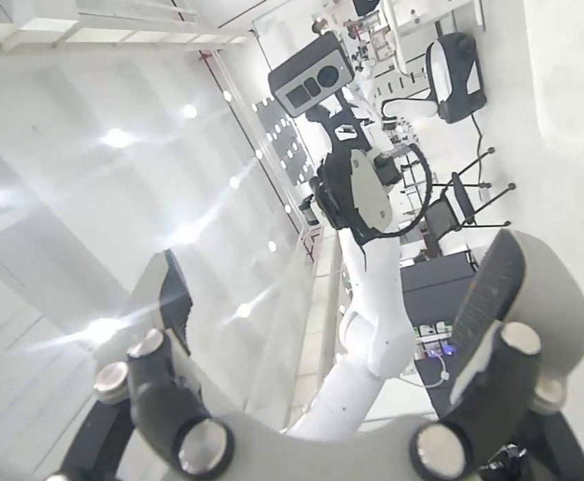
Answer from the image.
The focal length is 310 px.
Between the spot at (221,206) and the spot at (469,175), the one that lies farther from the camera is the spot at (221,206).
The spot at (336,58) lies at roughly 0.2 m from the camera.
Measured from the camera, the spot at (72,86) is 5.1 m away.
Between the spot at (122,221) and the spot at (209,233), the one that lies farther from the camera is the spot at (209,233).
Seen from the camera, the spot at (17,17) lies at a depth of 4.5 m.
